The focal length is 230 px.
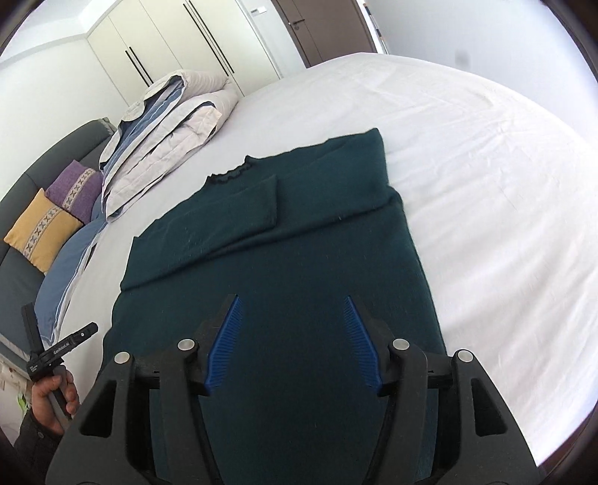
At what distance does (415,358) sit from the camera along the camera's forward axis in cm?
6.7

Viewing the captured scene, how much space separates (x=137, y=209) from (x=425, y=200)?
87.0 centimetres

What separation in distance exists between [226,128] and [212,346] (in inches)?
37.82

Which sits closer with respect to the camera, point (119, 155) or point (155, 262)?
point (155, 262)

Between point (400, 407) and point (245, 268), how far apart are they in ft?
0.844

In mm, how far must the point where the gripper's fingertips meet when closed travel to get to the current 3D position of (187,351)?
70

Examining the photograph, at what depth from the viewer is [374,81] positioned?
0.561 metres

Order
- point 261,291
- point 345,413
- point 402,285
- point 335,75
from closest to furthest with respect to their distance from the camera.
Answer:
point 345,413, point 402,285, point 261,291, point 335,75

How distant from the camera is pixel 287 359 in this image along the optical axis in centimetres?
19.1

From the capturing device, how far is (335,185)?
0.305m

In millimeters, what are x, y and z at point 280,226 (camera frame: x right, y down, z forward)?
(-18, -19, 304)

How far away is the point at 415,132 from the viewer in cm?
32.4

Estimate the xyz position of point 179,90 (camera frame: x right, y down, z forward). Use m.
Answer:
(-0.489, -0.641, 0.744)

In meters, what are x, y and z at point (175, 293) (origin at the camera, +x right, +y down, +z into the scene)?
(-0.178, 0.079, 0.309)

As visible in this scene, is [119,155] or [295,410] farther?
[119,155]

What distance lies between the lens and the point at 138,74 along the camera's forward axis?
6.120 ft

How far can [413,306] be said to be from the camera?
0.176 meters

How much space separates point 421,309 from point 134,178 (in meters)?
1.055

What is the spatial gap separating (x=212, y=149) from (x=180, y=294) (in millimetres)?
580

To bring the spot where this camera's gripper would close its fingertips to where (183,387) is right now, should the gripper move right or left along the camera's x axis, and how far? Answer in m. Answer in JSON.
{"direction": "left", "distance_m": 0.035}

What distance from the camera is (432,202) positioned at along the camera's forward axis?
0.233m

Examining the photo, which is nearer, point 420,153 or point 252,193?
point 420,153

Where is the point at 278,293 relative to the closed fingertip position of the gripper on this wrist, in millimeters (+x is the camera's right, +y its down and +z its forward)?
(-18, 21, 115)

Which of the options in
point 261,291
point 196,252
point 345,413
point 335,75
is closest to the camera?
point 345,413

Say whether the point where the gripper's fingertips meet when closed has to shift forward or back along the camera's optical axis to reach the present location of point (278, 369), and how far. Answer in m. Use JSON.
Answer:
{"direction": "forward", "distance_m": 0.057}

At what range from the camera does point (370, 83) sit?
1.858ft

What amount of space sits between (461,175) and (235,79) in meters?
2.922
